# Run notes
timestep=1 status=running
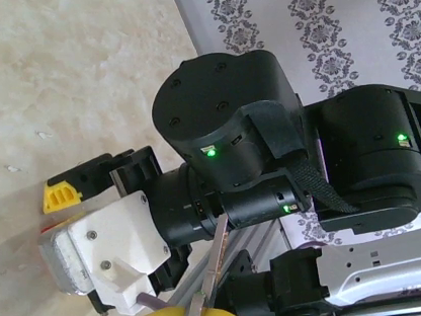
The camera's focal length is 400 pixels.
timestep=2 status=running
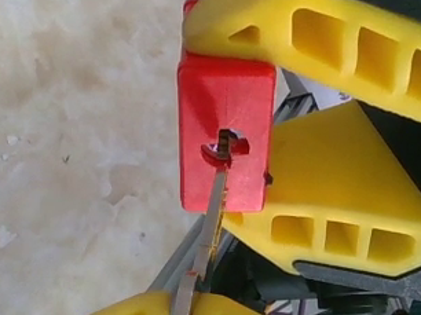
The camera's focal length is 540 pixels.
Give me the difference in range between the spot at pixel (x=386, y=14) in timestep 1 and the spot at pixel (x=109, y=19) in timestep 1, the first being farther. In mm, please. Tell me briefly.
Around 157 millimetres deeper.
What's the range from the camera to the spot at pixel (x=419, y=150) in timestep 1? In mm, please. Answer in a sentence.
It's roughly 231 millimetres from the lens.
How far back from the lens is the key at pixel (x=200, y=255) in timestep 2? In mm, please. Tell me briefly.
99 millimetres from the camera.
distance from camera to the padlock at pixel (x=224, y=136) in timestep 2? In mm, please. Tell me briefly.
Close to 120 millimetres.
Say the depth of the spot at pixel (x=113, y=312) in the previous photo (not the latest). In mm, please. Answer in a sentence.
The depth is 361 millimetres.
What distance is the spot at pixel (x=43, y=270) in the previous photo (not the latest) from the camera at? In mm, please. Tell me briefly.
Roughly 310 millimetres.
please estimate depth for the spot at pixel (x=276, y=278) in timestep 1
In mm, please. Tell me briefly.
About 499 millimetres.
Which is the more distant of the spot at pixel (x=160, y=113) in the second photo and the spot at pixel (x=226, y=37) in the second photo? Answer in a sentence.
The spot at pixel (x=160, y=113) in the second photo is further.
